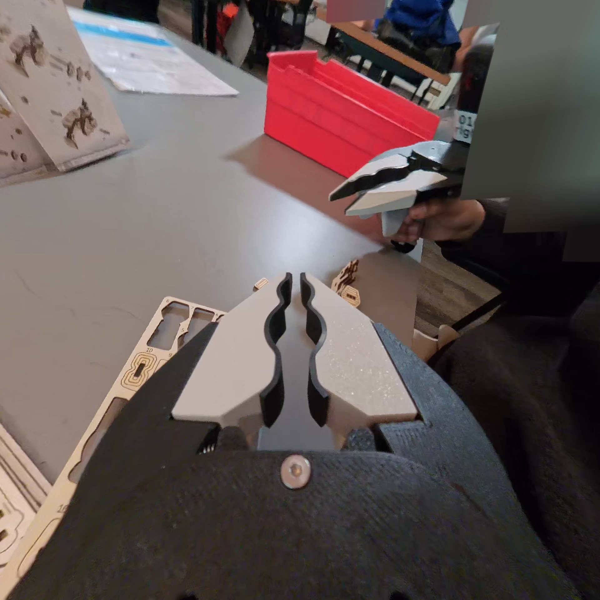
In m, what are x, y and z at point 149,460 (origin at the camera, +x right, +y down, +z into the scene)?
(-0.033, 0.035, 0.055)

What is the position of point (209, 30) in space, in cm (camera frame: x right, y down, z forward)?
(-87.1, -260.4, 243.2)

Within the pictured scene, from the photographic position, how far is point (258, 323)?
0.095 metres

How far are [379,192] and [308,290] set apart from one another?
6.07 inches

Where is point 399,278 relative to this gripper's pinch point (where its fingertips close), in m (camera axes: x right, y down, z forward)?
(0.125, -0.012, 0.165)

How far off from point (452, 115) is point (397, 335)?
1.715 meters

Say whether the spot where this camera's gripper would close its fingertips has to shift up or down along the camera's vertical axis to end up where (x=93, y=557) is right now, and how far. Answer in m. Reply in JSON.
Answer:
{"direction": "down", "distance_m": 0.055}

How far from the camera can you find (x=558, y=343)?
0.225m

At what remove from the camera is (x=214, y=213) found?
0.281m

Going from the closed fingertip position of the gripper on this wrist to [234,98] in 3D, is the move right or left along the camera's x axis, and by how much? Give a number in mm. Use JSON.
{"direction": "left", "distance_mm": 128}

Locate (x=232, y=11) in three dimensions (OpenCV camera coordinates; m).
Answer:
(-0.725, -3.125, 2.723)

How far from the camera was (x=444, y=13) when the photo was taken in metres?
1.151

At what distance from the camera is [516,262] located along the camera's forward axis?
324 mm

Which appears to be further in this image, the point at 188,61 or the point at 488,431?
the point at 188,61

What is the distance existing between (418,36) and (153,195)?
5.199 ft

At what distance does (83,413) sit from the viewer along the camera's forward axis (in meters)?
0.145

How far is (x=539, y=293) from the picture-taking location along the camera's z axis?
0.324 metres

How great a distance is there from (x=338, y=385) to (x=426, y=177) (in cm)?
24.6

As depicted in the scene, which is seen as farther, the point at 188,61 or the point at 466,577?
the point at 188,61

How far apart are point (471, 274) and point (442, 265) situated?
245 mm

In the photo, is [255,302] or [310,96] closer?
[255,302]

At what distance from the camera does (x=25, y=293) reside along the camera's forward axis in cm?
17.2

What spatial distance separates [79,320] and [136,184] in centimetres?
16.8

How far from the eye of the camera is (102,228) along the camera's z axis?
222 millimetres

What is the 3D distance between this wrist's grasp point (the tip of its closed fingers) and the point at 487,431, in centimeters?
19.7

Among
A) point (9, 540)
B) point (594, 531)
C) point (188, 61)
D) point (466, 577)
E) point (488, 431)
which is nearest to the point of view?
point (466, 577)

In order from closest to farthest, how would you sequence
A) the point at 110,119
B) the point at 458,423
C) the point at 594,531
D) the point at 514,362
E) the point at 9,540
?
the point at 458,423 < the point at 9,540 < the point at 594,531 < the point at 514,362 < the point at 110,119
